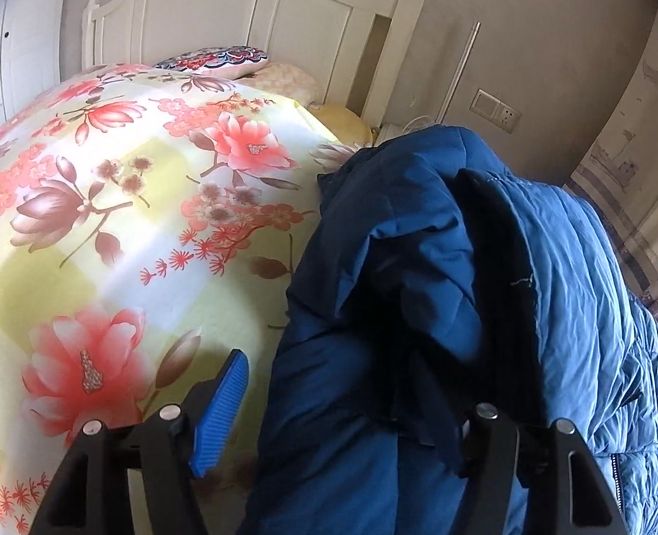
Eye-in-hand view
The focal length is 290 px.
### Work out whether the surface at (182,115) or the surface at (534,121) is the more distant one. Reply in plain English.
I think the surface at (534,121).

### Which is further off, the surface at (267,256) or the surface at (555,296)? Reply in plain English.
Farther: the surface at (267,256)

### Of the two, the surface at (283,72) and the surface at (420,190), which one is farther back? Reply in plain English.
Farther: the surface at (283,72)

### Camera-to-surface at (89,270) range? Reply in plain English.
I'd say 0.118 m.

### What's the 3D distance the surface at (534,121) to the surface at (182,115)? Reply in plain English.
That's roughly 1.061 m.

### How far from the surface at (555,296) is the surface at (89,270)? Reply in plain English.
About 0.205 m, straight-line.

